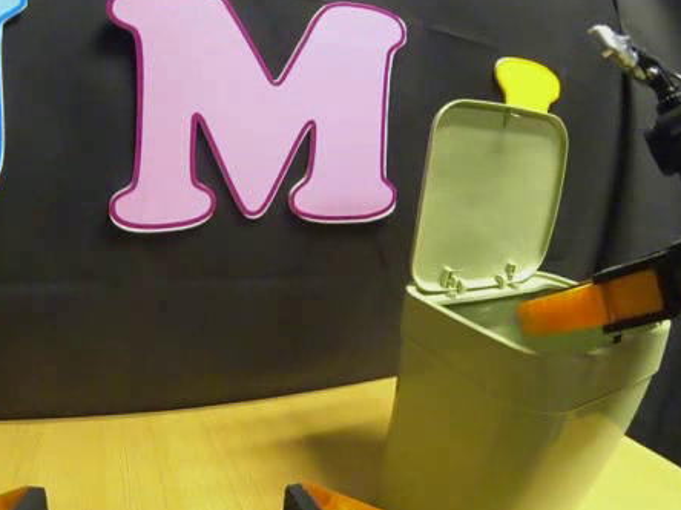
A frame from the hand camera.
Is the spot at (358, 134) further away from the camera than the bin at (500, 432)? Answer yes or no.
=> yes
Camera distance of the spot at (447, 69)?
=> 64.2 centimeters
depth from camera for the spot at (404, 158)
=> 63.9 centimeters
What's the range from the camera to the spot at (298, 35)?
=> 51.4 centimeters
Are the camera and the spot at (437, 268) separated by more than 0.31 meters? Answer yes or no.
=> yes
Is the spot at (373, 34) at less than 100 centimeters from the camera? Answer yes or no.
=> yes
